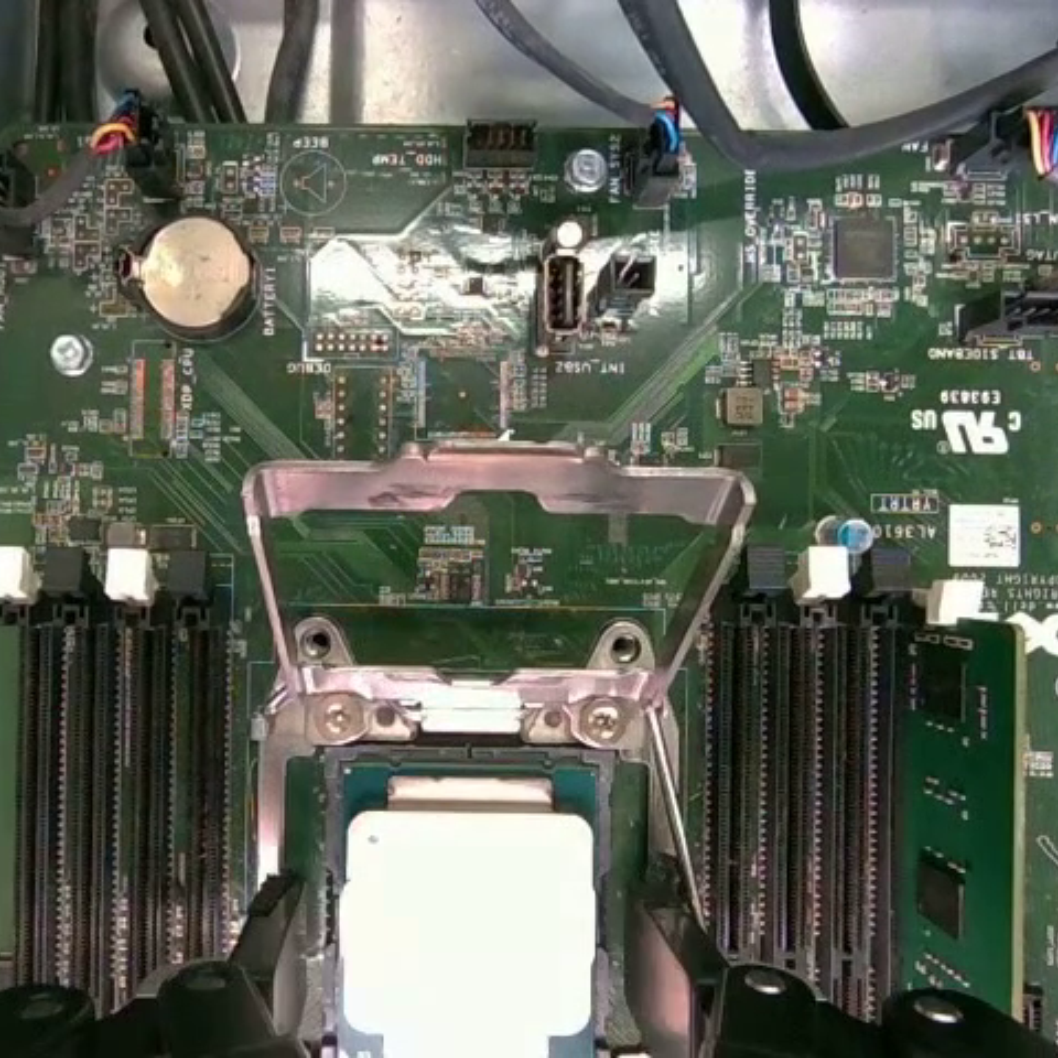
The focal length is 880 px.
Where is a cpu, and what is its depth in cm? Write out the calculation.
Pixel: (470, 926)
Edges: (336, 916), (596, 916)
Span in the image = 596 - 336 = 260 px
True span ≈ 4.5 cm
Distance = focal length × true span / span in the image = 880 × 4.5 / 260 = 15.2 cm
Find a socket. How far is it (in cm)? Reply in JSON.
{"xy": [309, 796], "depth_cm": 15.7}
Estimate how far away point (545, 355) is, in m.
0.161
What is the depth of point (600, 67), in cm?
17.6
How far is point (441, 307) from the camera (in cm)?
16.2
